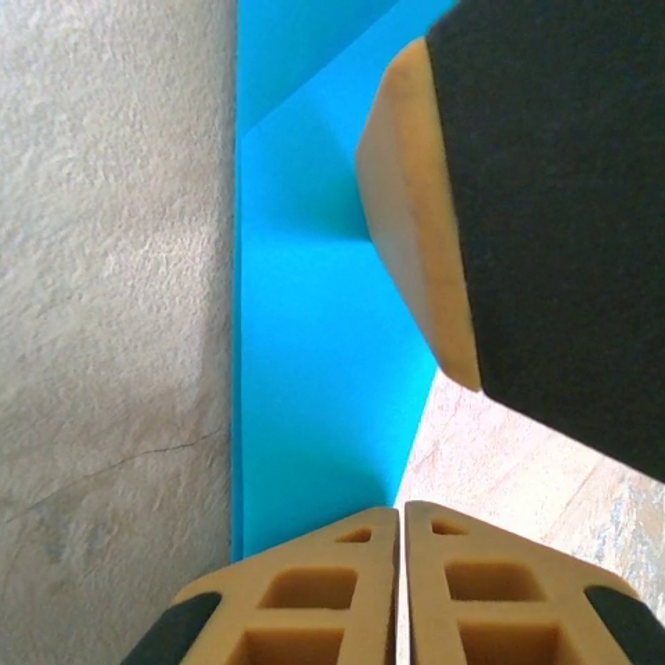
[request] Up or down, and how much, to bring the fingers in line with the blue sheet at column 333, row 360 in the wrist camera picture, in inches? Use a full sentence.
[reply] In the wrist view, the vertical jog that puts the tool tip in line with the blue sheet at column 333, row 360 is 1.0 inches up.
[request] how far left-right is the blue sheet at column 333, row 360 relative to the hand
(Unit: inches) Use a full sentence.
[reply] In the left-right direction, the blue sheet at column 333, row 360 is displaced from the claw by 0.4 inches to the left.
